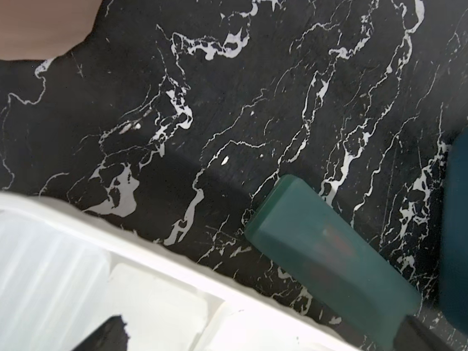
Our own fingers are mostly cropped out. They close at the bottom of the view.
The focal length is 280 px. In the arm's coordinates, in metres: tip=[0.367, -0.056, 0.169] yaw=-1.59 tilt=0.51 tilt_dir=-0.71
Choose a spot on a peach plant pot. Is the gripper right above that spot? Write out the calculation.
Peach plant pot: at (19, 11)
Spot straight below the gripper: (202, 218)
Offset right in the picture ≈ -0.086 m
Offset up in the picture ≈ 0.111 m
Picture right, in the arm's axes = (cos(yaw), sin(yaw)) = (cos(-1.59), sin(-1.59)) = (-0.019, -1.000)
Picture up, in the arm's axes = (-sin(yaw), cos(yaw)) = (1.000, -0.019)
Move = offset right × picture right + offset up × picture up = -0.086 × (-0.019, -1.000) + 0.111 × (1.000, -0.019) = (0.113, 0.084) m
Goal = tip + move = (0.367, -0.056) + (0.113, 0.084) = (0.480, 0.028) m
Distance to move = √(0.113² + 0.084²) = 0.141 m
Lined up (within 0.02 m)? 0.141 ≥ 0.02, so no
